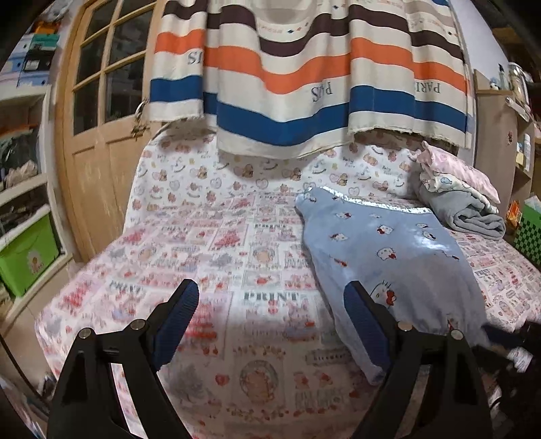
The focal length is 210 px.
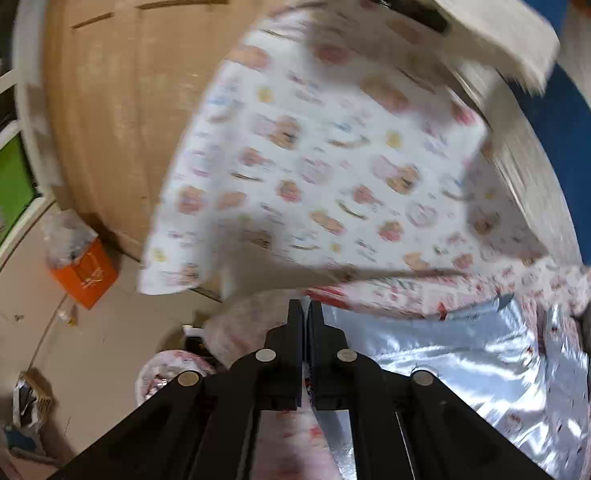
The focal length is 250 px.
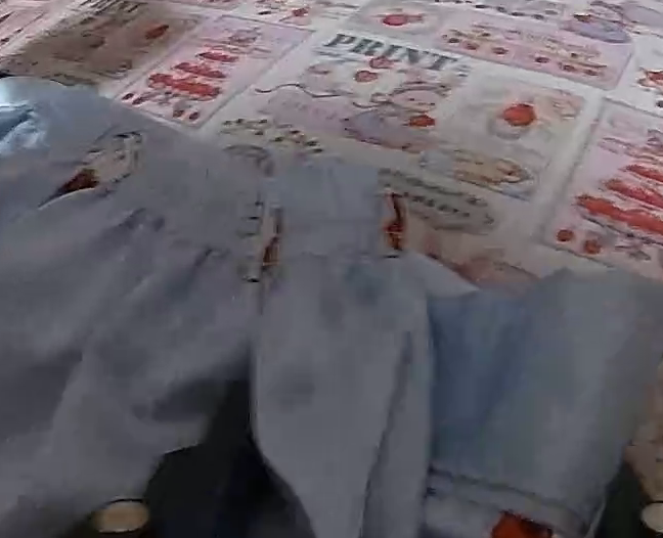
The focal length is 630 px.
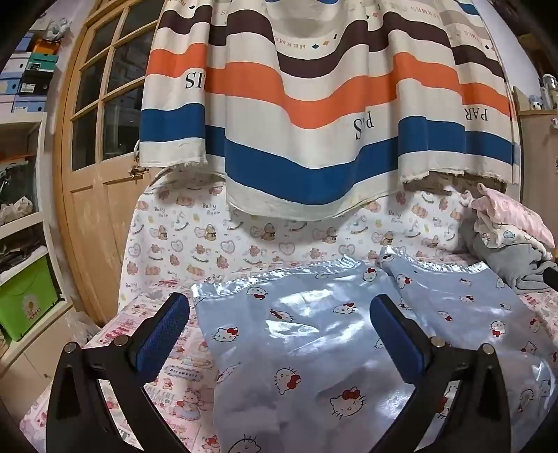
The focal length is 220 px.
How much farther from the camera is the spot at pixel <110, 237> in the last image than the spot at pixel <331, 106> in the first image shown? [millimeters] 231 millimeters.
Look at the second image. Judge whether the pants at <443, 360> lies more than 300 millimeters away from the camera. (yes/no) No.
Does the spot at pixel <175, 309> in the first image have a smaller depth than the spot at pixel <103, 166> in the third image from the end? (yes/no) Yes.
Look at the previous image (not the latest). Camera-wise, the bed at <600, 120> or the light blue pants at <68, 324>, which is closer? The light blue pants.
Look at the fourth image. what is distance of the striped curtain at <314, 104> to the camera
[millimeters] 328 millimeters.
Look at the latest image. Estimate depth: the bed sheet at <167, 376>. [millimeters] 157 millimeters.
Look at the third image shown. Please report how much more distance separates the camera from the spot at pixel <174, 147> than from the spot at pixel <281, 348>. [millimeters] 61 millimeters.
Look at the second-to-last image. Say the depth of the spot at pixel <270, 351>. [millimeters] 113 millimeters.
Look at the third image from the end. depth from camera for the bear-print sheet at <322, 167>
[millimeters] 247 millimeters.
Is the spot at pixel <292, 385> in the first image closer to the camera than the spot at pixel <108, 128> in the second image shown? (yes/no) Yes.
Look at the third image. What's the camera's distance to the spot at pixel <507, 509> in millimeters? 86 millimeters.
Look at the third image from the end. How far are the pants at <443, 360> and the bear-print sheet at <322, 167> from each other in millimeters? 221 millimeters.
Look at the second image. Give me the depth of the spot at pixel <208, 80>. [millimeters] 359 millimeters.
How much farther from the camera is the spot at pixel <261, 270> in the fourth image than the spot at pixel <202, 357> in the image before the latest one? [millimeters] 263 millimeters.
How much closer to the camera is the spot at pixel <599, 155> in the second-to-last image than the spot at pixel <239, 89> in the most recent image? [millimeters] 107 millimeters.
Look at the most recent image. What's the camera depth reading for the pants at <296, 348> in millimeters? 199 millimeters.
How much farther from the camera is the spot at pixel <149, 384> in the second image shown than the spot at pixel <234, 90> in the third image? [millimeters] 246 millimeters.
